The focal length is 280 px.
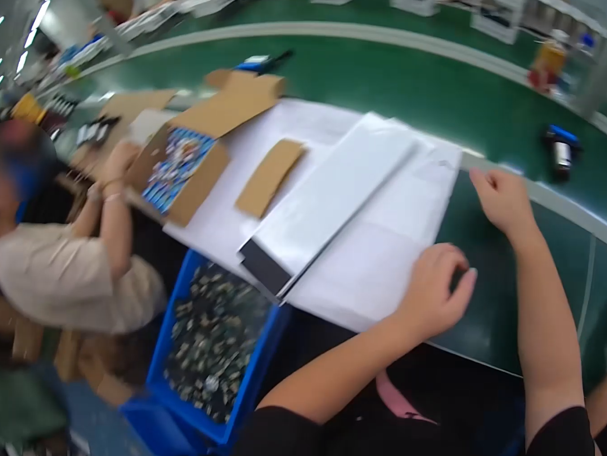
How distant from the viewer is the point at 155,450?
0.728m

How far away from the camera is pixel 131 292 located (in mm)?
656

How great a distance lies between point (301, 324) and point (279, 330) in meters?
0.093

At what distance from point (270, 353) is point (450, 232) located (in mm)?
443

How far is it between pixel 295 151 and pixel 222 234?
0.662ft

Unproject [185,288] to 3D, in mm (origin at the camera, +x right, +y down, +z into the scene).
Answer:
(-294, 145, 627)

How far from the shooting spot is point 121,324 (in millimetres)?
659

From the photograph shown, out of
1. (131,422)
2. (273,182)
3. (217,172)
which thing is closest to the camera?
(273,182)

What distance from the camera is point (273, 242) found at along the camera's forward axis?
1.444ft

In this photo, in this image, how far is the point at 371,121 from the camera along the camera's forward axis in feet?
1.607

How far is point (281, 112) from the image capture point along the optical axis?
0.569 m

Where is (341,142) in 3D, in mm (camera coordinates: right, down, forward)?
(67, -157, 484)

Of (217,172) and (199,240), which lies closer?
(199,240)

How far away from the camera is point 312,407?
0.295 metres

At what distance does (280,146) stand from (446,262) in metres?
0.357

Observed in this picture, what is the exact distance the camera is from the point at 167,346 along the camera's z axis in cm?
59.7

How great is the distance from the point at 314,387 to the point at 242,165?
41.9 centimetres

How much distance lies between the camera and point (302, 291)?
1.377ft

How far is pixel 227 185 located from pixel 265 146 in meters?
0.108

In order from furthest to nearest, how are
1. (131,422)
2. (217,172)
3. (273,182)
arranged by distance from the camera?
1. (131,422)
2. (217,172)
3. (273,182)

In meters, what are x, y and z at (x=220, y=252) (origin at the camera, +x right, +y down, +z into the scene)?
(-0.148, 0.042, 0.477)
